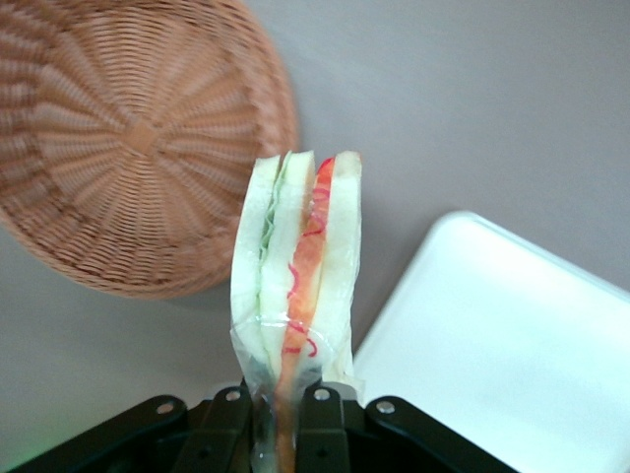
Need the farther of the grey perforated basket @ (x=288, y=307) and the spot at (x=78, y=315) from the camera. not in this picture
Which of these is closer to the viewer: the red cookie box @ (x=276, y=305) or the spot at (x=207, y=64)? not found
Find a sandwich and give the pixel. (x=299, y=266)
Which would the camera see as farther away: the spot at (x=495, y=298) or the spot at (x=280, y=410)? spot at (x=495, y=298)
Where in the image can you see the basket? (x=128, y=148)
